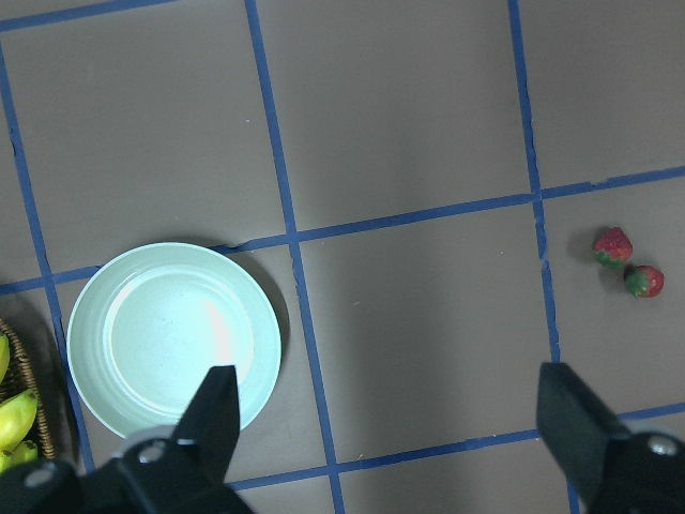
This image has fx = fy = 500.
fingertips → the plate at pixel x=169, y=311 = 35 centimetres
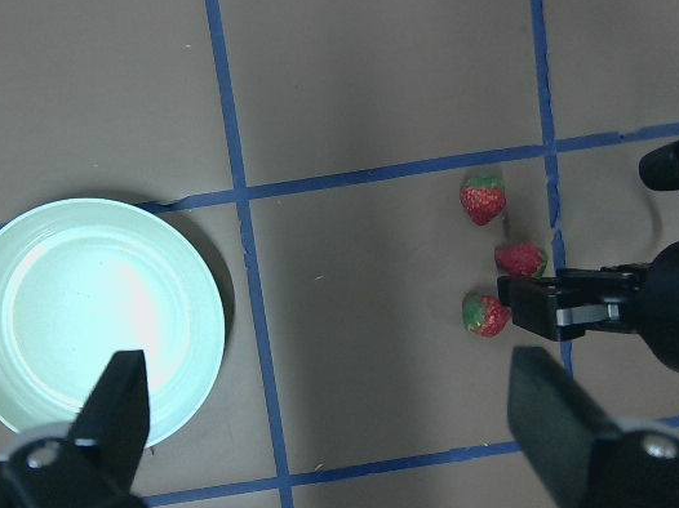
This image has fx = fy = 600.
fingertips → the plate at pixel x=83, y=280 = 33 centimetres
